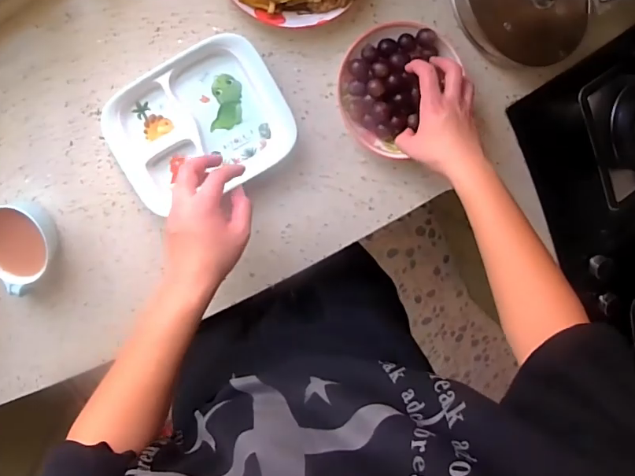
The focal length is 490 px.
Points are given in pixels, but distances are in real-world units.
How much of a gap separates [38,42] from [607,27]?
897 millimetres

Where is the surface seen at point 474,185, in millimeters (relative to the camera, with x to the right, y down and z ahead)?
(175, -53, 518)

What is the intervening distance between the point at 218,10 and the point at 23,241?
42.1cm

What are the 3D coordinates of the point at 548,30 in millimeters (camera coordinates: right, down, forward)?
(356, -293, 626)

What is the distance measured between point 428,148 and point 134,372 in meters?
0.41

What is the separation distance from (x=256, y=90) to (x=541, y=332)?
45.1 cm

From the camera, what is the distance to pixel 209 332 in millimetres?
710

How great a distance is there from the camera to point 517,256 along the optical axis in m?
0.47

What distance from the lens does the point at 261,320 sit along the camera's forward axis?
693 millimetres

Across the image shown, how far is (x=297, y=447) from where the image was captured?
348 millimetres

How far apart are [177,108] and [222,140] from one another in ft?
0.24

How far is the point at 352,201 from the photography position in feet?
2.25

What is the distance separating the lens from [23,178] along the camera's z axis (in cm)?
61.5

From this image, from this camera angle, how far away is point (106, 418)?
0.40m

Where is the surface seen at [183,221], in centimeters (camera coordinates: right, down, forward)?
(-14.2, -1.6, 50.8)

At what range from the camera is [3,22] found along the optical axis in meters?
0.52

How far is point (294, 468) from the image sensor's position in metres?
0.32
